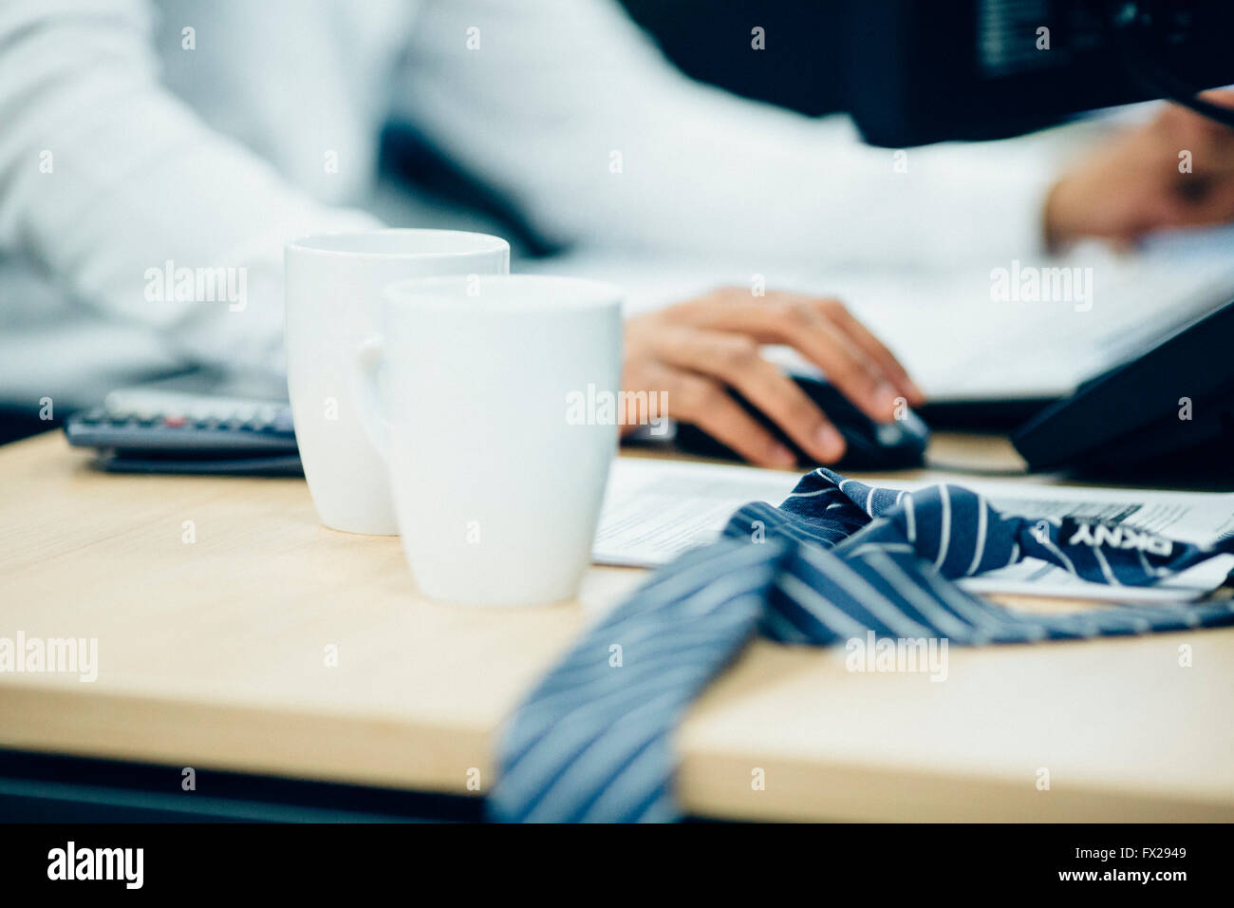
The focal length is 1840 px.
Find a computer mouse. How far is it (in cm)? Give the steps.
Location: (850, 425)
Opposite edges: (679, 425), (928, 438)
Span in the image = √((928 - 679)² + (438 - 425)²) = 249 px
Actual span ≈ 10.8 cm
Depth = focal length × actual span / span in the image = 1840 × 10.8 / 249 = 79.8 cm
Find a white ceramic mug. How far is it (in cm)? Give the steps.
Location: (496, 428)
Opposite edges: (494, 278), (498, 604)
Span in the image = √((498 - 494)² + (604 - 278)²) = 326 px
Actual span ≈ 10.7 cm
Depth = focal length × actual span / span in the image = 1840 × 10.7 / 326 = 60.4 cm
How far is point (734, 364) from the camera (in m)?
0.804
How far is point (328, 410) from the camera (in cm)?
67.5
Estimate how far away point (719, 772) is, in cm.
52.6
